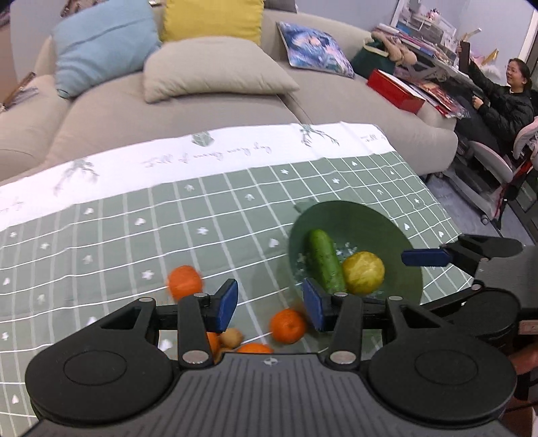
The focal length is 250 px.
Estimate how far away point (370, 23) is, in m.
1.194
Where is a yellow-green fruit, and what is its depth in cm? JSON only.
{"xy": [363, 269], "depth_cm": 31.4}
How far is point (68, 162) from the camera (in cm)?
42.2
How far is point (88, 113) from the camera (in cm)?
53.6
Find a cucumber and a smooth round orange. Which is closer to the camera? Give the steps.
Cucumber: at (325, 269), depth ≈ 31.4 cm
Smooth round orange: at (286, 325), depth ≈ 27.7 cm
Comparison: 27.7 < 31.4
Closer: smooth round orange
